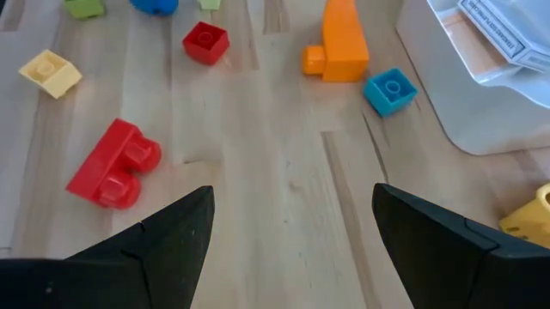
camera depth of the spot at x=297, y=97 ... 10.5in
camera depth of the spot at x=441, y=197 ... 8.9in
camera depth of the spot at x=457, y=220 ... 2.9in
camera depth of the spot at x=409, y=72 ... 11.1in
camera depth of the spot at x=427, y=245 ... 3.0in
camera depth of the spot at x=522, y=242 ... 2.5in
